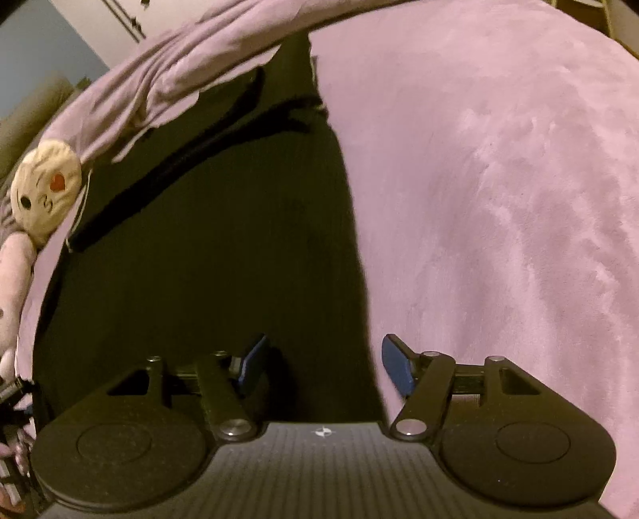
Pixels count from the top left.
A string stretched from the spot at pixel (121,54) to the spot at pixel (359,259) would measure 104.8 inches.
The scene depth at the spot at pixel (227,109) is 12.6 inches.
Taking depth into account, the spot at pixel (420,269) and the spot at pixel (328,250) are 2.2 inches apart.
Of the spot at pixel (121,54) and the spot at pixel (420,269), the one with the larger depth is the spot at pixel (121,54).
The distance from the camera to the spot at pixel (328,250) is 7.0 inches.
Of the spot at pixel (541,80) and the spot at pixel (418,495), nearest the camera position is the spot at pixel (418,495).
